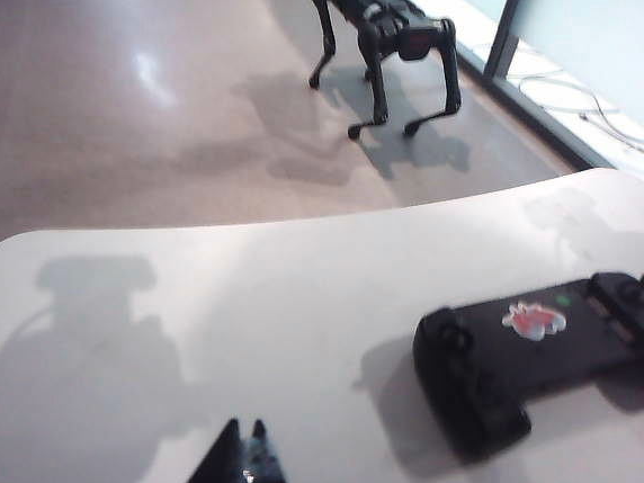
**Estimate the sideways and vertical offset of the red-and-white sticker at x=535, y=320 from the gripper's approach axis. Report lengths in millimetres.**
Right 199 millimeters, down 178 millimeters.

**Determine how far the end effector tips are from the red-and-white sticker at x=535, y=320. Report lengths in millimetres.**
Approx. 373 millimeters.

